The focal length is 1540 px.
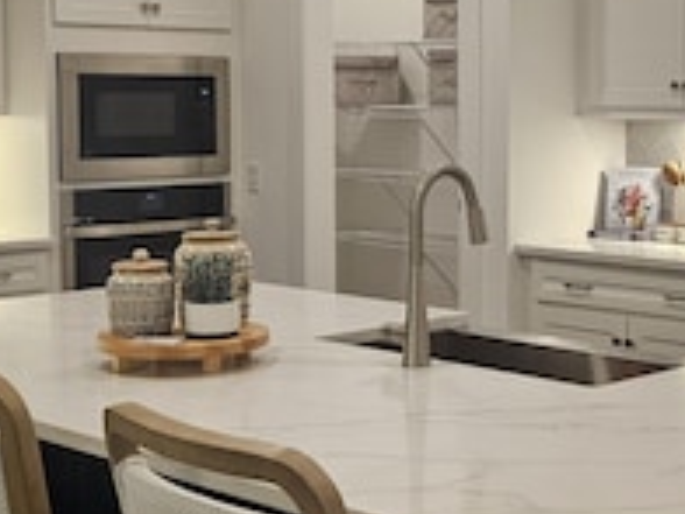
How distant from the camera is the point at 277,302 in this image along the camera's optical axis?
3.62m

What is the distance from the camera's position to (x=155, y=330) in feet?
9.35

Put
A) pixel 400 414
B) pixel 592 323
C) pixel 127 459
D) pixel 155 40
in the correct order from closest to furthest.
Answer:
1. pixel 127 459
2. pixel 400 414
3. pixel 592 323
4. pixel 155 40

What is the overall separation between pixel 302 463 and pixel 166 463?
0.29m

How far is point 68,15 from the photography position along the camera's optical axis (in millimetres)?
5573

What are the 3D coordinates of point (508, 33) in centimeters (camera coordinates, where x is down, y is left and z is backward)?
(-73, -54, -500)

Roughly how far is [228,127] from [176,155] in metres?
0.28

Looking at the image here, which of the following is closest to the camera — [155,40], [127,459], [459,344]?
[127,459]

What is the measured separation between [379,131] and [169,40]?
1234mm

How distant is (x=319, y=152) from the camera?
5.92 m

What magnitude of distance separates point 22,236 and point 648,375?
340cm

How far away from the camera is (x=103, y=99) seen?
18.6 ft

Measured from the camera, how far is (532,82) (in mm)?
5085

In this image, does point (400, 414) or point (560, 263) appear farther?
point (560, 263)

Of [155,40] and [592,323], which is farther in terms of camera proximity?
[155,40]

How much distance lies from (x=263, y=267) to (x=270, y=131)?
21.2 inches

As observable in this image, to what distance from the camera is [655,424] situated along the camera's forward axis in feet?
7.34

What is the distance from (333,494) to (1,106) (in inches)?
174

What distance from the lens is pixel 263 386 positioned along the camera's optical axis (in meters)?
2.63

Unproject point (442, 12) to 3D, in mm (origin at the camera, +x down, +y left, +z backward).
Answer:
(-1091, -444, -6828)

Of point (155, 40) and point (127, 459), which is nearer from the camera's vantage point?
point (127, 459)

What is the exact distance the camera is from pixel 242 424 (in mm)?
2333

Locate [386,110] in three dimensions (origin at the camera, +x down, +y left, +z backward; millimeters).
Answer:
(-644, -195, -6763)
